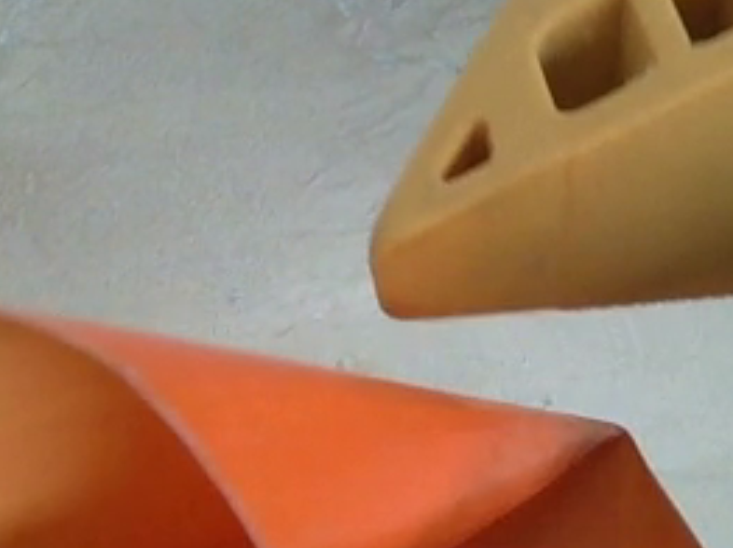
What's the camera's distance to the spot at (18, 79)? I'd estimate 26.5 cm.
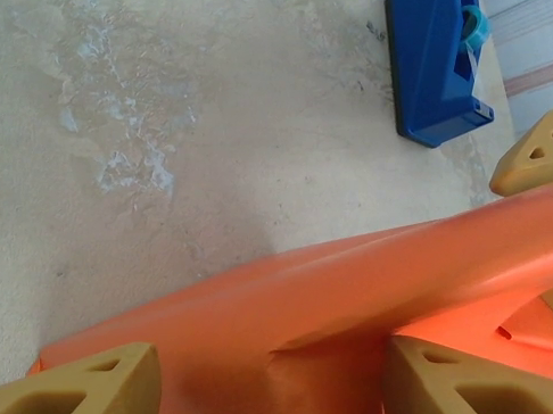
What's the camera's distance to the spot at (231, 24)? I'd estimate 28.9 cm.
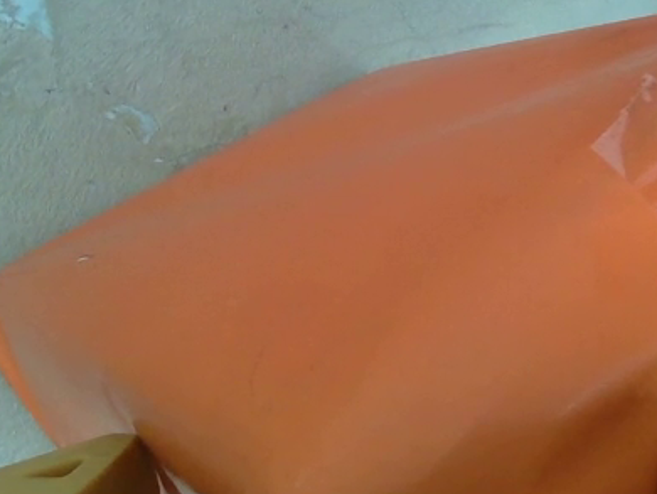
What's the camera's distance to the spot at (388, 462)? I'd estimate 6.7 cm.
